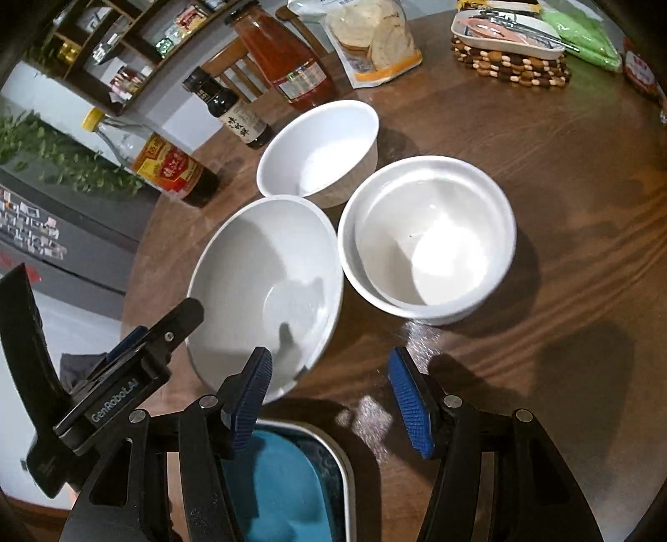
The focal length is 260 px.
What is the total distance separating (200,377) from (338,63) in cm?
48.7

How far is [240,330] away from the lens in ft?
0.640

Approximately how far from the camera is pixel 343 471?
116 mm

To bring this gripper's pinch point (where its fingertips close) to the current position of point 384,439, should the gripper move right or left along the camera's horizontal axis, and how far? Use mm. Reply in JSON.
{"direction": "right", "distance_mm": 32}

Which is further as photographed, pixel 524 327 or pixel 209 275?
pixel 209 275

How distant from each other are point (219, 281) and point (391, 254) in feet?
0.449

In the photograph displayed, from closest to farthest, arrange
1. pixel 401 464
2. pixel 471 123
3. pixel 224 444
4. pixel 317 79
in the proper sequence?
pixel 224 444, pixel 401 464, pixel 471 123, pixel 317 79

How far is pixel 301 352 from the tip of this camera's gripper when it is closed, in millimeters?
52

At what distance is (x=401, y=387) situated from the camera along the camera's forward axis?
0.322 ft

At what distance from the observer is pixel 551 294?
0.113m

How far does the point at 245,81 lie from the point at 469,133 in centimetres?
107.2

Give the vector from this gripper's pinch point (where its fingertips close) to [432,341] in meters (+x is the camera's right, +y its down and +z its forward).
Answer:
(0.060, -0.002, 0.015)

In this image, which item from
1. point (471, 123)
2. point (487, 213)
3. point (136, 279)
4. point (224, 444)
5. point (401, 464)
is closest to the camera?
point (224, 444)

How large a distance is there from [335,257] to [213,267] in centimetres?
11.9

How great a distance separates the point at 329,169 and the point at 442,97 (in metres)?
0.149

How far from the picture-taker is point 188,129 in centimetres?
102.6

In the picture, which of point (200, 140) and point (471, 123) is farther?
point (200, 140)

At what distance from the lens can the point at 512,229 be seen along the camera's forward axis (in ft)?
0.271

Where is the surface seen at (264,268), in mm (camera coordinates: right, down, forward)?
(-53, -13, 202)

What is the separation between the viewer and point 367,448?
14.0cm

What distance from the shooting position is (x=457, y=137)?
17.5 centimetres

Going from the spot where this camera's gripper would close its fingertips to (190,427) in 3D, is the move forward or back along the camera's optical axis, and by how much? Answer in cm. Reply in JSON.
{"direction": "back", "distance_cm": 6.9}

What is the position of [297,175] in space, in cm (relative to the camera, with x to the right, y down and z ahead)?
(-3.2, -10.6, 23.1)

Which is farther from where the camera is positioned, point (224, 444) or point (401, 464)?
point (401, 464)

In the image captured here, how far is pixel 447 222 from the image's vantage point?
14.7 centimetres

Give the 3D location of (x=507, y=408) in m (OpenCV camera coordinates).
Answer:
(0.101, 0.070, 0.108)

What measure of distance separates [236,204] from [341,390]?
0.820 feet
